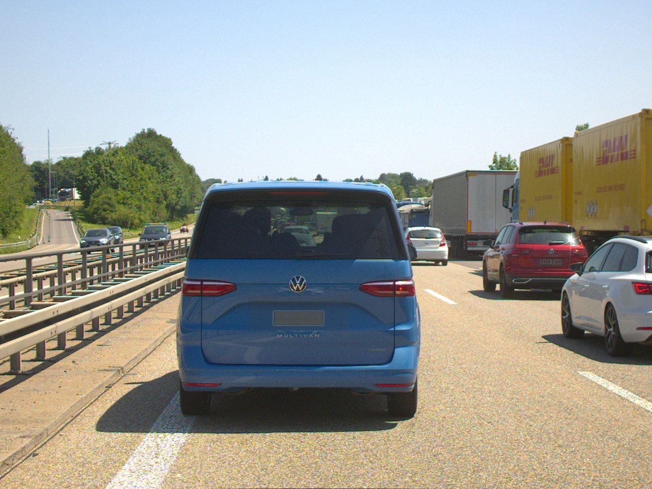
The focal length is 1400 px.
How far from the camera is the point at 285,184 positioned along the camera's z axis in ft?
36.0

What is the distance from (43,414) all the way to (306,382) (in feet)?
6.95

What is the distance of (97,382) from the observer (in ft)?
42.4

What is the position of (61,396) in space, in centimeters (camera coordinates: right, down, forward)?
(-224, 128, 1183)

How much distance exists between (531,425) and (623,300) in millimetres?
5870

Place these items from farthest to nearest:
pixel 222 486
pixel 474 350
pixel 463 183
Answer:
pixel 463 183 > pixel 474 350 > pixel 222 486

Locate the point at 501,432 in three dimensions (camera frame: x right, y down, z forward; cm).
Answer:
(131, 140, 1045)

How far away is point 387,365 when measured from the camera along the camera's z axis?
10.4 m

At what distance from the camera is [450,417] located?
11.2m

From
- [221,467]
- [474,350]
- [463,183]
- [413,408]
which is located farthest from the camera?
[463,183]

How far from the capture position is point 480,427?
10.6 m

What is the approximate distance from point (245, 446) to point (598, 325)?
8968 millimetres

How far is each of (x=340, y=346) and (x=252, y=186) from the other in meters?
1.44

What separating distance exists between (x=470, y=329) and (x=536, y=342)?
7.06ft

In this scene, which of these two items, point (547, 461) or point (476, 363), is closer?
point (547, 461)

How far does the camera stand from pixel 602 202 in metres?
35.4

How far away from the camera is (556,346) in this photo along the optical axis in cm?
1763

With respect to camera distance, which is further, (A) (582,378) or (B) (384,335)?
(A) (582,378)

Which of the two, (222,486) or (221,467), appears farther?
(221,467)

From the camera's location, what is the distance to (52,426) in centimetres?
1012

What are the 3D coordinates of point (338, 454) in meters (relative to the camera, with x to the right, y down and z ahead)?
(0.08, 1.41, 9.44)

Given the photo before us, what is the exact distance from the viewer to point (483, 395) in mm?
12685

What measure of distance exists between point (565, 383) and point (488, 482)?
5425mm
